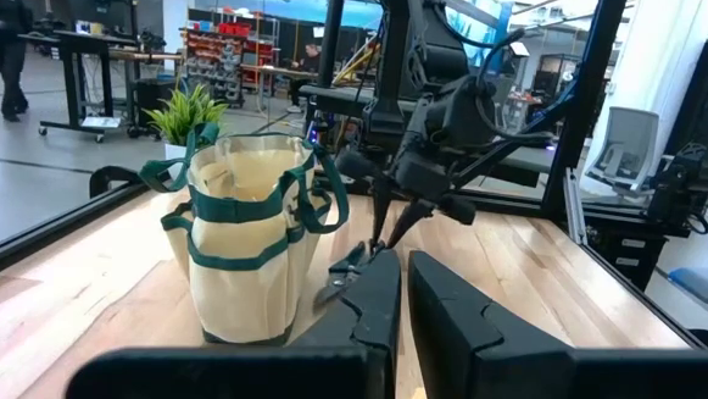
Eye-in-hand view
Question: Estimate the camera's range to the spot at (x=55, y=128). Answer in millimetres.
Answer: About 2926 mm.

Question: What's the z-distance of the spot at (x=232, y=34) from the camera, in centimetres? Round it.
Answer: 337 cm or so.

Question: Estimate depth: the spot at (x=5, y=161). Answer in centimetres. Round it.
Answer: It's about 234 cm away.

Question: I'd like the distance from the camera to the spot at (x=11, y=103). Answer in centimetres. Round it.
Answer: The depth is 301 cm.

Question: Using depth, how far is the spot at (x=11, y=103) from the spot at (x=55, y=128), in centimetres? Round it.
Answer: It comes to 44 cm.

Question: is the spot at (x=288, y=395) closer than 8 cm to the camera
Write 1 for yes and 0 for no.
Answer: 1

